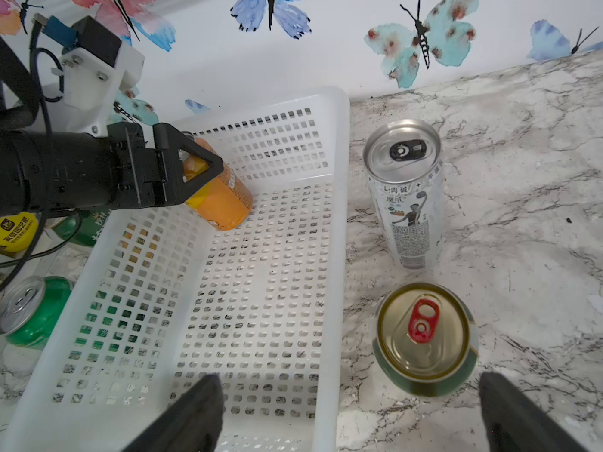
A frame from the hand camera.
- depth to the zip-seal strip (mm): no zip-seal strip in this image
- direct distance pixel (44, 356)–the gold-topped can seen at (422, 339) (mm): 304
